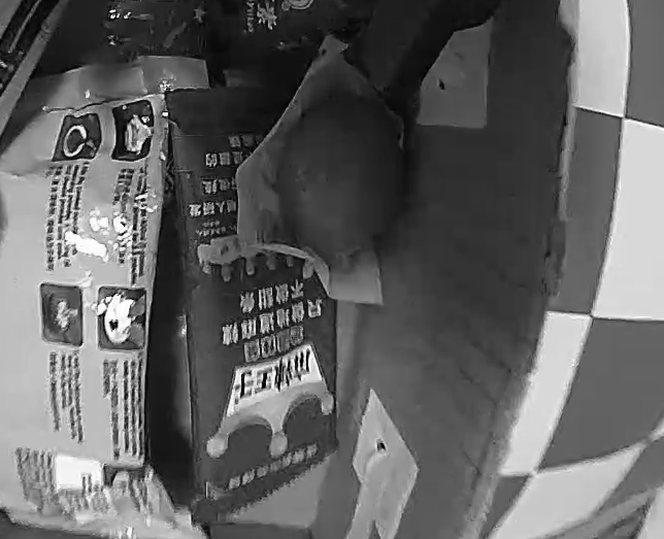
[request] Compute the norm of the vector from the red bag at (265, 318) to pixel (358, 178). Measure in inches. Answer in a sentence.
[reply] The 3D distance between the red bag at (265, 318) and pixel (358, 178) comes to 2.0 inches.
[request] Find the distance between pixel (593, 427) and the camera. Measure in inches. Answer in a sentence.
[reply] In this image, the depth of pixel (593, 427) is roughly 10.3 inches.
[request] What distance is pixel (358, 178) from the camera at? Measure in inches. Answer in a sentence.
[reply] The depth of pixel (358, 178) is 6.7 inches.
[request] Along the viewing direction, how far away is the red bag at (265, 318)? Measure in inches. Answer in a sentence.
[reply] Looking through the camera, the red bag at (265, 318) is about 7.4 inches away.
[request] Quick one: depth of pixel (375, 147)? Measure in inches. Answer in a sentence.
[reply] The range from the camera to pixel (375, 147) is 6.8 inches.
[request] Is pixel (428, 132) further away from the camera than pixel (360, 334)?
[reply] No.
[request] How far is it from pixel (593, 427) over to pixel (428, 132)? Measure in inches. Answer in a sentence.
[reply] The distance of pixel (593, 427) from pixel (428, 132) is about 6.6 inches.
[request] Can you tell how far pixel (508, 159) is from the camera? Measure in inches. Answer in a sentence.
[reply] From the viewpoint of this photo, pixel (508, 159) is 5.1 inches away.
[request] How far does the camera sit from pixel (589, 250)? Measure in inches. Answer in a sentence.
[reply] The distance from the camera to pixel (589, 250) comes out to 8.9 inches.
